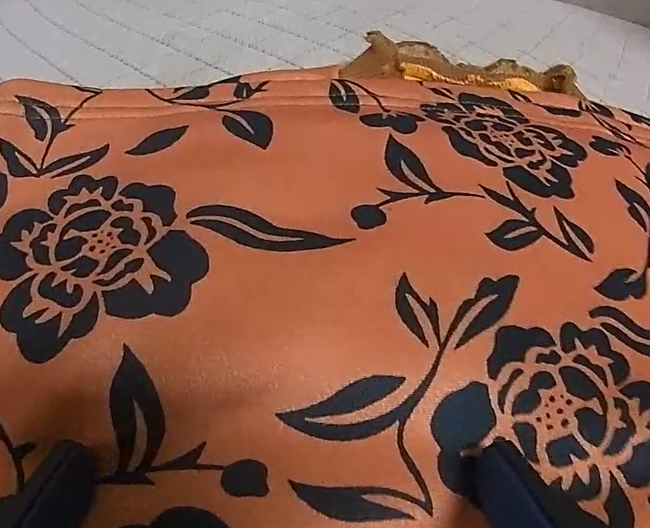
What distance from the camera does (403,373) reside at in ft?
0.380

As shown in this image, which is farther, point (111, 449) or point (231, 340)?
point (231, 340)

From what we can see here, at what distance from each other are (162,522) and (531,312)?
0.114 meters

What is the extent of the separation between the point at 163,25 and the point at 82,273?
0.828ft

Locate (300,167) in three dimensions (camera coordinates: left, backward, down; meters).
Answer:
(0.008, -0.162, -0.034)

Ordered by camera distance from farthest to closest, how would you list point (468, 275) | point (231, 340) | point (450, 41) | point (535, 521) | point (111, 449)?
1. point (450, 41)
2. point (468, 275)
3. point (231, 340)
4. point (111, 449)
5. point (535, 521)

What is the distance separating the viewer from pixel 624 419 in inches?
4.22

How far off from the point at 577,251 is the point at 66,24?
385 mm

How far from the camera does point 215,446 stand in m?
0.100

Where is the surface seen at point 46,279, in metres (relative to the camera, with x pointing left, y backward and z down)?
(0.083, -0.123, 0.003)

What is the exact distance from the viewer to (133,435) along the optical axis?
100mm

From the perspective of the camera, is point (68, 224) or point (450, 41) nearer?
point (68, 224)

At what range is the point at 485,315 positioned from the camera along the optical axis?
0.129m

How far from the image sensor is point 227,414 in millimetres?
105

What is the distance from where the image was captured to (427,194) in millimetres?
159

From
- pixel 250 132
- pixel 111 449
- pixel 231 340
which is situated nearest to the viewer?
pixel 111 449

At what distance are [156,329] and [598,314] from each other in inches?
5.24

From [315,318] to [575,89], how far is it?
236 millimetres

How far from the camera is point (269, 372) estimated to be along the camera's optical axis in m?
0.113

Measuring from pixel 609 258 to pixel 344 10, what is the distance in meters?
0.281

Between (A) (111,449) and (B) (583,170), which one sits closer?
(A) (111,449)

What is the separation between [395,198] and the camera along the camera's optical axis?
15.7 cm

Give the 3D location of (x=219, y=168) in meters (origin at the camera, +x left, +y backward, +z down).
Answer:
(0.036, -0.158, -0.033)
